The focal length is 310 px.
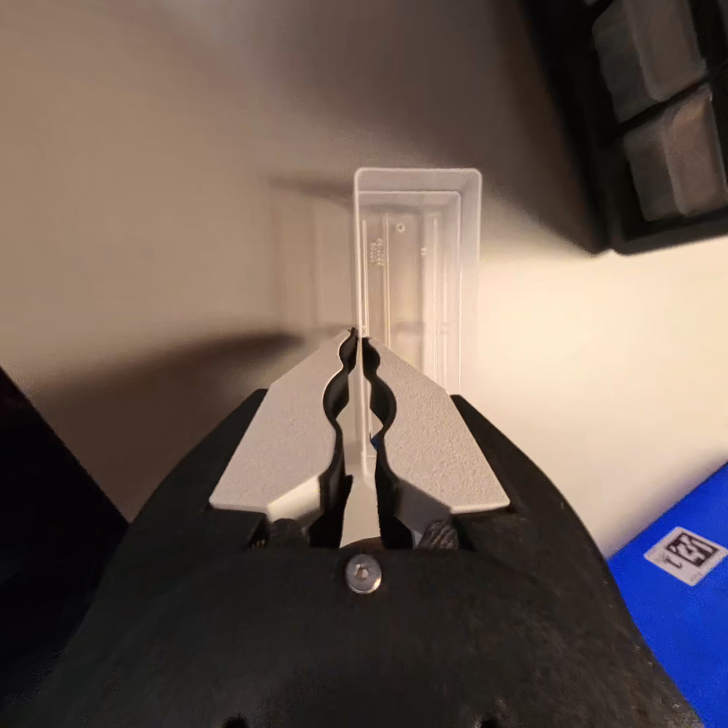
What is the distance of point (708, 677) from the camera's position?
0.549ft

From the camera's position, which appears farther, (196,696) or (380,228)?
(380,228)

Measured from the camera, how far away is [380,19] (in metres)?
0.160

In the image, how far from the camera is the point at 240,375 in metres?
0.165

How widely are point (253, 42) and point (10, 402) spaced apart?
0.674ft

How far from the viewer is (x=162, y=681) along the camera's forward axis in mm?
40

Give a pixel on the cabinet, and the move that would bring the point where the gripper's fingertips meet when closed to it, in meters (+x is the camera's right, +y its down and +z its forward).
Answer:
(650, 130), offset (0.154, -0.110, 0.010)

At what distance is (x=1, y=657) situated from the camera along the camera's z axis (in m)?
0.159

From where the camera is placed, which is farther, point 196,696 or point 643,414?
point 643,414

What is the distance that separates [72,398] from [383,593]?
0.575 feet

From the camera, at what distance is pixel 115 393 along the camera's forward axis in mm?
151

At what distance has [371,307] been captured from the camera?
0.581ft

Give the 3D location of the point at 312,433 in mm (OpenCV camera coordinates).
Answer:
(-14, 19, 81)

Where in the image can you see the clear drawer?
[417, 283]

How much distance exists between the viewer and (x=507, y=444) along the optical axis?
80 mm

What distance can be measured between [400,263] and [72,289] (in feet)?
0.534

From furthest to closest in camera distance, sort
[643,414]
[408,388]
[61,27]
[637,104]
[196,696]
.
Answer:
[643,414], [637,104], [61,27], [408,388], [196,696]

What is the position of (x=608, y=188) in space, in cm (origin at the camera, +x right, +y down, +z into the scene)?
(14.8, -10.6, 18.4)

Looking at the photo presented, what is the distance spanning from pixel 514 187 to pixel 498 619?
0.219 m
